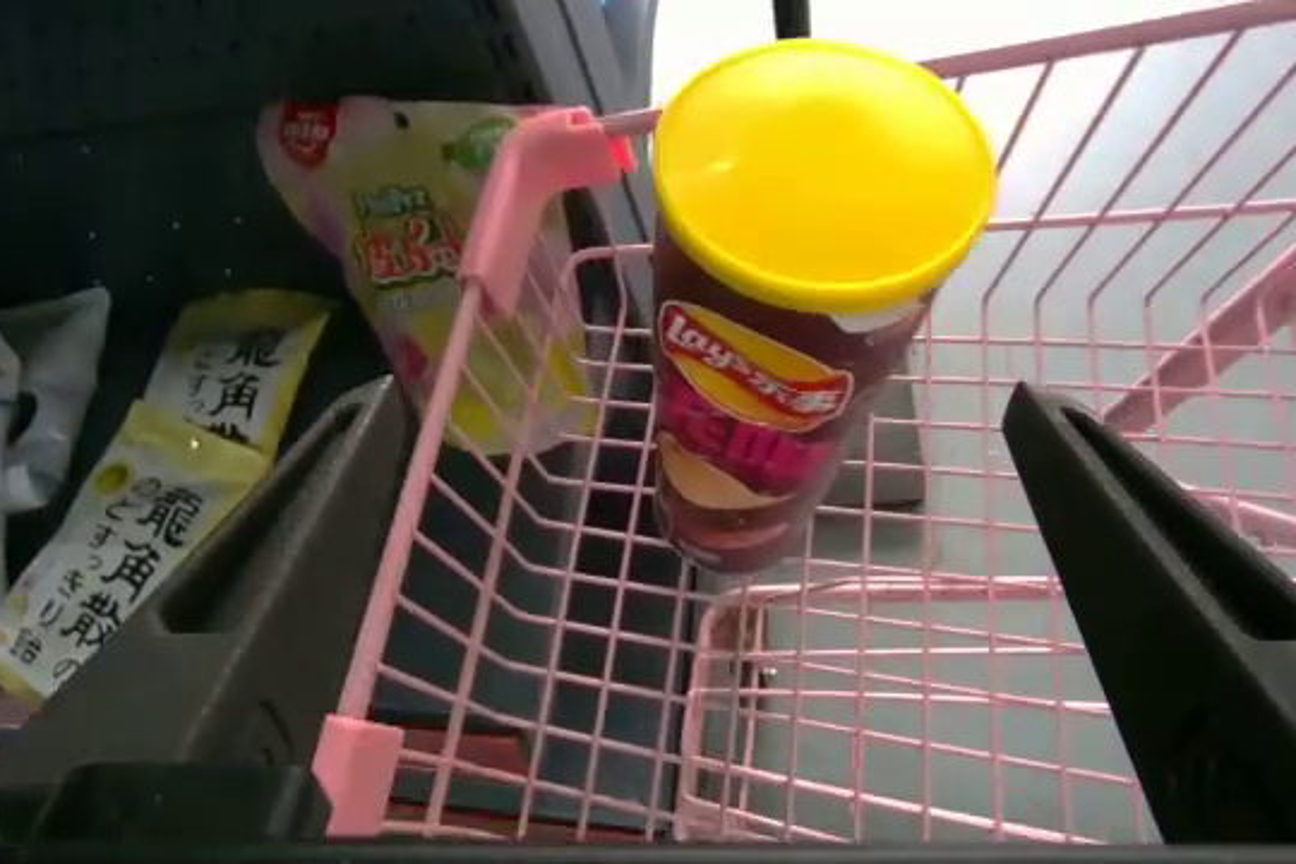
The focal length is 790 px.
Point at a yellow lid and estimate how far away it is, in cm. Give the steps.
Pixel: (822, 147)
Endpoints: (656, 176), (994, 176)
Apparent size = 994 - 656 = 338 px
Physical size: about 7.5 cm
Depth = focal length * physical size / apparent size = 790 * 7.5 / 338 = 17.5 cm
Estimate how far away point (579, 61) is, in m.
0.407
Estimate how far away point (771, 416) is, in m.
0.206
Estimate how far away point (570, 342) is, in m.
0.428
